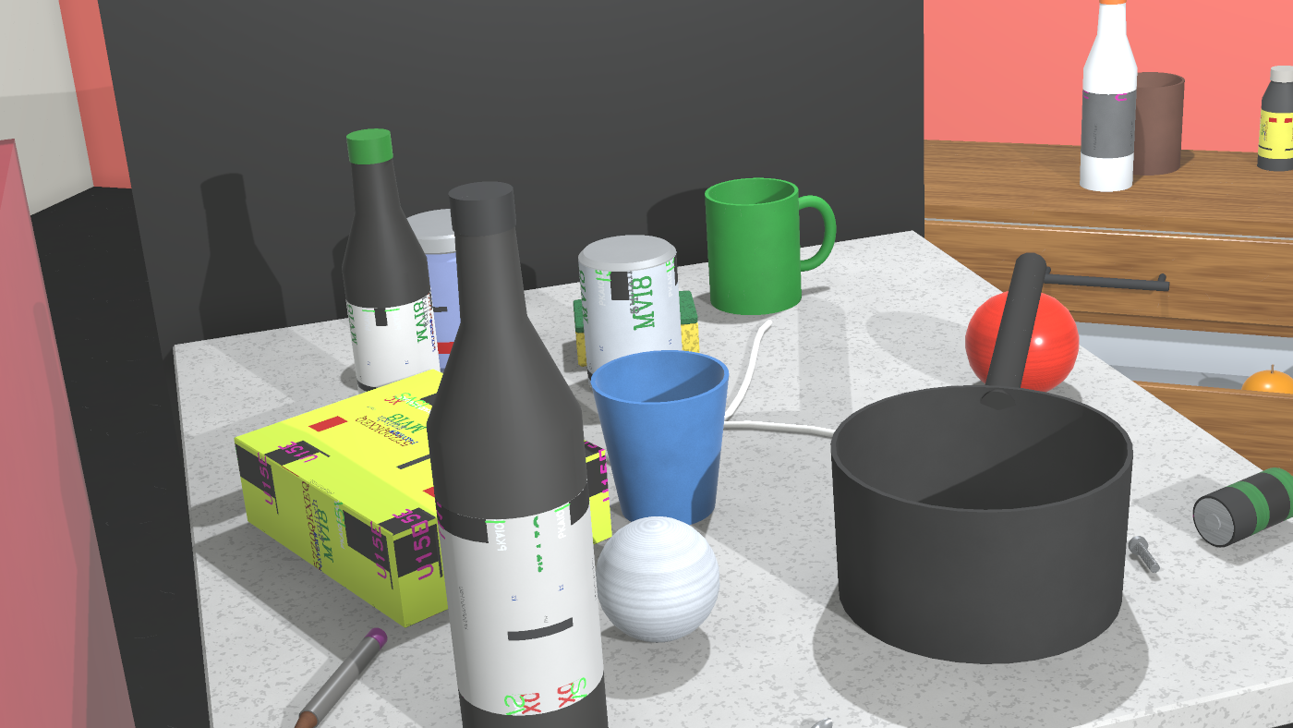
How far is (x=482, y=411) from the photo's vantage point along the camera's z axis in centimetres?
82.3

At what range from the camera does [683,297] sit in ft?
4.700

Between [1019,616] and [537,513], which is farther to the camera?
[1019,616]

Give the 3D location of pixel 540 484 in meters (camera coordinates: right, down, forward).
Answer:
(-0.050, 0.057, 0.834)

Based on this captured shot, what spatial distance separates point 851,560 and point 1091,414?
6.80 inches

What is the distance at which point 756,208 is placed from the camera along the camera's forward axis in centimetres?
144.8

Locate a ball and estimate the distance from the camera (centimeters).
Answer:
(657,579), 96.9 centimeters

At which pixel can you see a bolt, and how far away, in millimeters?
(1141, 550), 1057 millimeters

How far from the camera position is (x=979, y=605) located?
95.2cm

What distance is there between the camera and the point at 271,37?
1.438 m

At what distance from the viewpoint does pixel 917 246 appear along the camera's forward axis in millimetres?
1622

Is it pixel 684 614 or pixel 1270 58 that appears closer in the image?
pixel 684 614

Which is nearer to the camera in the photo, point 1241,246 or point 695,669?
point 695,669

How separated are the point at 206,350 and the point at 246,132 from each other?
187mm

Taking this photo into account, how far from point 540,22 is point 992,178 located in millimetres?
804

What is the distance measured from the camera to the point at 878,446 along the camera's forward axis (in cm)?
107.7

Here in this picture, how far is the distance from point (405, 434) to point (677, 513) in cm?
18.4

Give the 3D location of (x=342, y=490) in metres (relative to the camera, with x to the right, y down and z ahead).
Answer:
(-0.186, 0.077, 1.076)

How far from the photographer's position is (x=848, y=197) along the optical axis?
1.634 m
